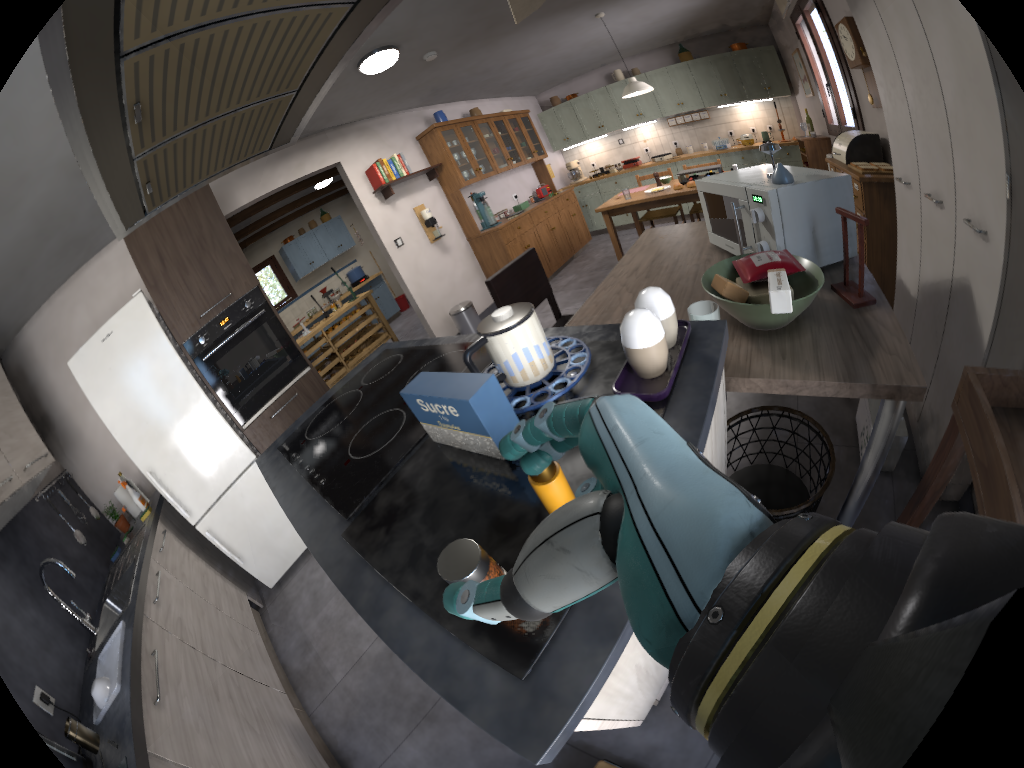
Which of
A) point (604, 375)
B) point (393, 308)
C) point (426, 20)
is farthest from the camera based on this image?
point (393, 308)

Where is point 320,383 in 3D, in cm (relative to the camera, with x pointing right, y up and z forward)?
(-117.2, 0.3, 196.0)

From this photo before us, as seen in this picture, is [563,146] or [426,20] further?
[563,146]

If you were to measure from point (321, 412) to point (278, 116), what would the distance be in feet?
2.757

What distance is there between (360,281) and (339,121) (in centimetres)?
337.7

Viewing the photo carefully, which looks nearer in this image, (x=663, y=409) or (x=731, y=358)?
(x=663, y=409)

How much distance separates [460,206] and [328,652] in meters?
3.788

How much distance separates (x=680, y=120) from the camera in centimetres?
345.7

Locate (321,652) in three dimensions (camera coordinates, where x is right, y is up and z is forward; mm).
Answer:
(-925, -1303, 1200)

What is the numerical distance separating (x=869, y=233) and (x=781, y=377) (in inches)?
59.01

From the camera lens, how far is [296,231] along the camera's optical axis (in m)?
4.861

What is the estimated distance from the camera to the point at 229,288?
4.875 ft

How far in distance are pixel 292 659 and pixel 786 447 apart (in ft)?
8.372

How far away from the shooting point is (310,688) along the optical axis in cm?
102.7

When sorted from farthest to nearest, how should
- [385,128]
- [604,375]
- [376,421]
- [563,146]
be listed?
[563,146]
[385,128]
[376,421]
[604,375]

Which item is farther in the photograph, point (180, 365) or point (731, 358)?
point (180, 365)

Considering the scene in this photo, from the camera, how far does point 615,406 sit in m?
0.125

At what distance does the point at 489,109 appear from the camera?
12.072 feet

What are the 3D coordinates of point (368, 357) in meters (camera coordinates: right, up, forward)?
(-0.532, 0.098, 1.241)

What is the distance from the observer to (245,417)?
1.626m

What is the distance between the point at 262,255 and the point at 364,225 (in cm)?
204.4

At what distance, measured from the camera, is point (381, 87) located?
2.014 metres

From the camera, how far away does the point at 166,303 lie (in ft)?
3.959
